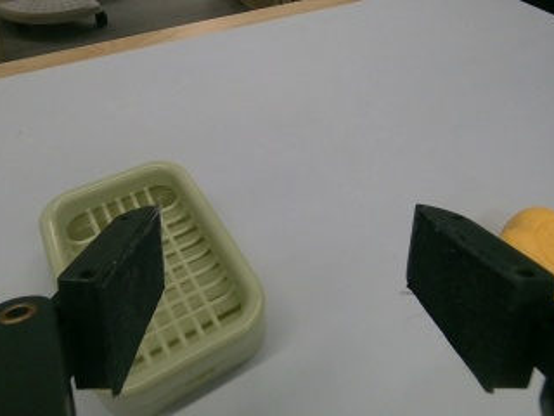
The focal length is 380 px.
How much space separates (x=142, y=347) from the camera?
0.171 m

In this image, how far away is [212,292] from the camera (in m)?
0.192

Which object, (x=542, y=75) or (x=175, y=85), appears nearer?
(x=175, y=85)

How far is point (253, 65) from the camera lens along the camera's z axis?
0.361m

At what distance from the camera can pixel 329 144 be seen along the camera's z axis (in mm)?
295

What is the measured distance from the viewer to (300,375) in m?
0.184

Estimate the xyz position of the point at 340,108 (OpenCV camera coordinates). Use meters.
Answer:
(0.053, -0.085, 0.325)

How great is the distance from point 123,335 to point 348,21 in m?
0.445

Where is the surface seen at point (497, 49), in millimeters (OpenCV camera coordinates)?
(230, -166, 409)

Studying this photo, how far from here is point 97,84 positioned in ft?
1.072

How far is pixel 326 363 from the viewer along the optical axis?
0.622ft

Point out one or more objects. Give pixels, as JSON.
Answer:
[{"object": "dish", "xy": [167, 260]}]

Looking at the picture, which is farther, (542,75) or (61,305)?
(542,75)

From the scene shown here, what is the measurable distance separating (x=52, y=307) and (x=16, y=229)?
20.1 centimetres

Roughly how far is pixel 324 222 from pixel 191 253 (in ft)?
0.292

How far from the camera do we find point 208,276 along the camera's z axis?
19.8 centimetres

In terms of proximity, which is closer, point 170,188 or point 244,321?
point 244,321

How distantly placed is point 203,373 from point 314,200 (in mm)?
134
